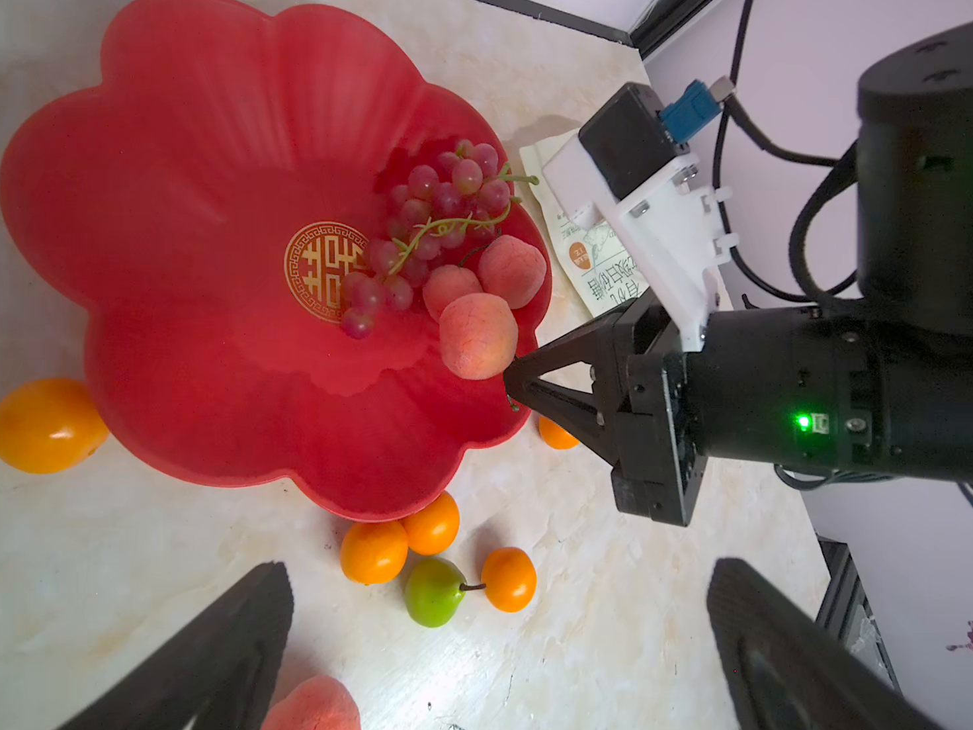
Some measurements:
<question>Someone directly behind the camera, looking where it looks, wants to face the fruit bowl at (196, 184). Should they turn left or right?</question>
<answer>left</answer>
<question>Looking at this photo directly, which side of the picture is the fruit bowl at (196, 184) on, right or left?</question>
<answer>left</answer>
